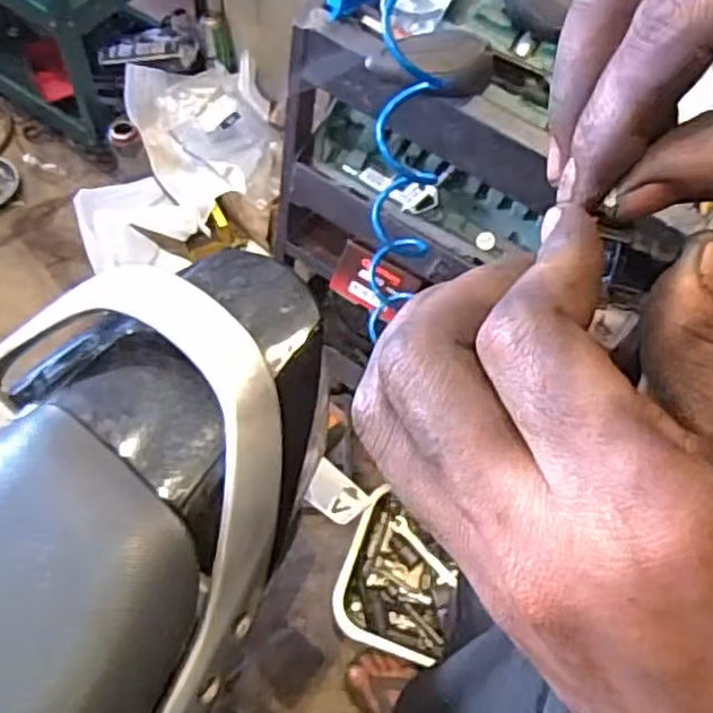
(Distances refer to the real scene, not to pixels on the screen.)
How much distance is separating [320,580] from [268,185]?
0.791 m

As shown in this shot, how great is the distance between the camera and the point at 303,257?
1.153 metres

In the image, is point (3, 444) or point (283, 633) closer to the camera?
point (3, 444)

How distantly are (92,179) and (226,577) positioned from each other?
1.401 meters

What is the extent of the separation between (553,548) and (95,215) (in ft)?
4.929

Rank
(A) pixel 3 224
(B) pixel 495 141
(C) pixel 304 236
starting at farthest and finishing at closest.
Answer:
1. (A) pixel 3 224
2. (C) pixel 304 236
3. (B) pixel 495 141

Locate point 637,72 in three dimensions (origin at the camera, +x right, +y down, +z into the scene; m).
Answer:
(0.055, -0.056, 0.144)

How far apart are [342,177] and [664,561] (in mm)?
903

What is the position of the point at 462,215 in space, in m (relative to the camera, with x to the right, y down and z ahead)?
(0.137, -0.182, 0.951)

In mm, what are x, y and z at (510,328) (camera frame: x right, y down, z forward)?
(28, -5, 136)

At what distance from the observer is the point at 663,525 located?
11.6cm

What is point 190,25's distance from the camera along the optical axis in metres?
1.690

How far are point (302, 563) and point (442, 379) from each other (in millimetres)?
1194

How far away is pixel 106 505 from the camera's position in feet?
1.493

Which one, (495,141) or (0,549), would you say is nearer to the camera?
(0,549)

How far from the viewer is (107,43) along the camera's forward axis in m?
1.743

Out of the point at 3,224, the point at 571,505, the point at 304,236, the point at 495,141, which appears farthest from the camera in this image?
the point at 3,224

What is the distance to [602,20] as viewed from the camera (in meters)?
0.152

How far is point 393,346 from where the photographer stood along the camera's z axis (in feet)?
0.485

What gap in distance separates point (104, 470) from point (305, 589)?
0.872 metres

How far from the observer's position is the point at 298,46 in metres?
0.833

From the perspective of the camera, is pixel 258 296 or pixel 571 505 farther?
pixel 258 296

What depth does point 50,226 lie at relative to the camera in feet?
5.283
